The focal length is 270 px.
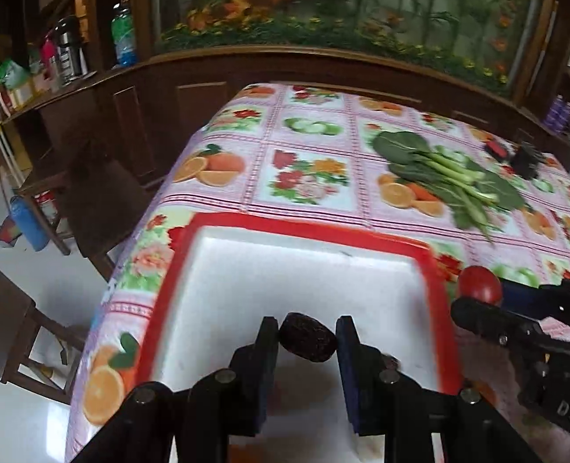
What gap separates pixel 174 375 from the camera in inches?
6.03

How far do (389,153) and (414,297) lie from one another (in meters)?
0.210

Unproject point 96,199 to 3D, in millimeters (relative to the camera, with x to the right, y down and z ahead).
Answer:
(-592, -111, 696)

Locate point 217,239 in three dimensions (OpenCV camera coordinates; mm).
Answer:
(-59, 6, 230)

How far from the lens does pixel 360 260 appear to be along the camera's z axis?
224 millimetres

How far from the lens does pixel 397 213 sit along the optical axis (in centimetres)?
27.1

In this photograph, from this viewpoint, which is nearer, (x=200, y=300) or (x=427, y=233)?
(x=200, y=300)

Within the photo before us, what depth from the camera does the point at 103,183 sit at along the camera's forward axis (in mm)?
750

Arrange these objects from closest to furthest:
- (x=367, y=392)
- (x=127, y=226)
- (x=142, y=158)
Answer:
(x=367, y=392) → (x=127, y=226) → (x=142, y=158)

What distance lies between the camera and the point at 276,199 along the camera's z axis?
0.273 meters

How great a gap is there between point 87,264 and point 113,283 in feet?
3.901

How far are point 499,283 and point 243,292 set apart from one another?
0.584ft

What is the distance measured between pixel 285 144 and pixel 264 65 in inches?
32.58

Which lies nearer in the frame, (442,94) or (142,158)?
(442,94)

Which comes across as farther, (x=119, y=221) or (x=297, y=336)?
(x=119, y=221)

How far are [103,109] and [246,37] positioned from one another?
677 millimetres

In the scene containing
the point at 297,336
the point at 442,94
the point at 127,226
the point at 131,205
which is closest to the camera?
the point at 297,336

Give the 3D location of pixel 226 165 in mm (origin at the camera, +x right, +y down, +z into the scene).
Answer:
(-67, -75, 300)

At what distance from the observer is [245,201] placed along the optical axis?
0.878ft

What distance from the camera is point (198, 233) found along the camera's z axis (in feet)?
0.719

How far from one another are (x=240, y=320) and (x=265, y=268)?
1.90 inches

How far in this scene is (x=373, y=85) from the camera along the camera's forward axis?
0.977 metres

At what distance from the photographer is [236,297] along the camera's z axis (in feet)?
0.644
